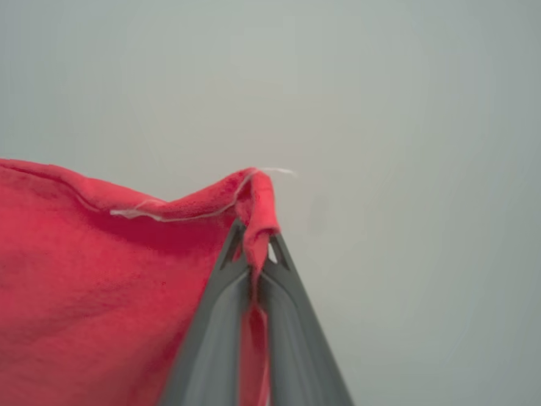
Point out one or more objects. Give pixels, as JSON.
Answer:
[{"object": "jersey", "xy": [37, 270]}]

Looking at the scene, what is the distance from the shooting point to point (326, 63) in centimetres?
33.8

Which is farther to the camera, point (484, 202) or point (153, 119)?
point (153, 119)

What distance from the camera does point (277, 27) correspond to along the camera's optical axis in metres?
0.34

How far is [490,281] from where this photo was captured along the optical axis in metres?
0.35

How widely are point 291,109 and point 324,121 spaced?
4.0 centimetres

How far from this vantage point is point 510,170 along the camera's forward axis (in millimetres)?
330

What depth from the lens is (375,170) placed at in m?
0.34

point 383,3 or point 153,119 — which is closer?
point 383,3

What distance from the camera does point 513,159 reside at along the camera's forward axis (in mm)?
329

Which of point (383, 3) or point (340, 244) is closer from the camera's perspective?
point (383, 3)

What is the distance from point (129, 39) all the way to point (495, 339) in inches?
22.90

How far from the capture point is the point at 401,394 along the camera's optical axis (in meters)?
0.44

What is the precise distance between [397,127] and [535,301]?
243 millimetres

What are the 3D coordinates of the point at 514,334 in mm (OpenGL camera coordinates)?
(280, -151, -365)

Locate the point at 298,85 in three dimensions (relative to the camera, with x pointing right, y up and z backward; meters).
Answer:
(0.032, 0.135, -0.346)

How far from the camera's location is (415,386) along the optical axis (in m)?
0.43

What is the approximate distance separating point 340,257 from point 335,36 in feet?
0.85
